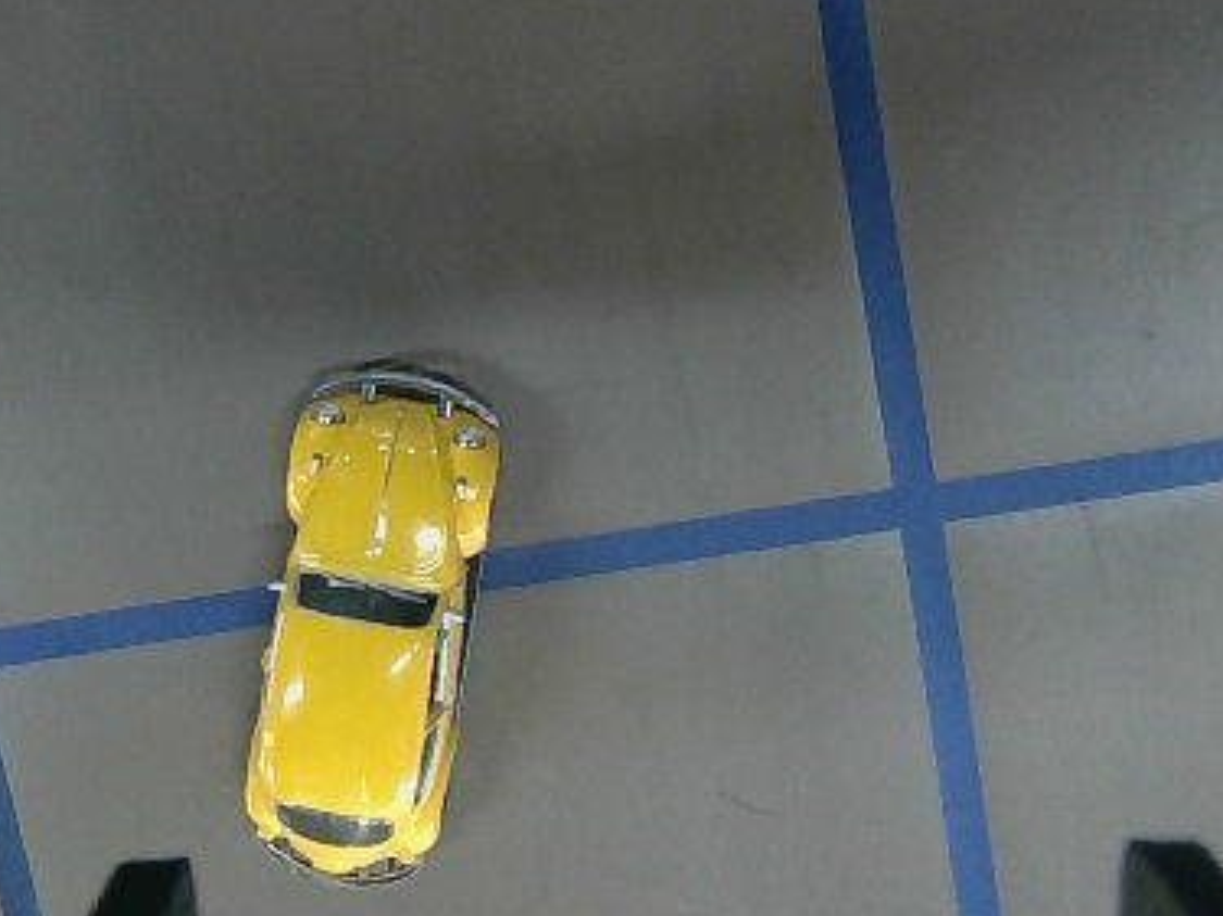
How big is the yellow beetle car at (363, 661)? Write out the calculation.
Physical span ≈ 12.1 cm
Opposite edges: (331, 877), (409, 365)
Span in pixels = √((409 - 331)² + (877 - 365)²) = 518 px
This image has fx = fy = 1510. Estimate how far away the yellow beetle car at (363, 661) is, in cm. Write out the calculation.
Distance = focal length · physical span / span in pixels = 1510 · 12.1 / 518 = 35.3 cm
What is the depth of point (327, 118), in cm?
35.0
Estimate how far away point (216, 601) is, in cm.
37.2
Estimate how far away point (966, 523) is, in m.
0.355
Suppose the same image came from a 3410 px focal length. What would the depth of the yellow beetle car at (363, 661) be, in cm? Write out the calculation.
Distance = focal length · physical span / span in pixels = 3410 · 12.1 / 518 = 79.7 cm
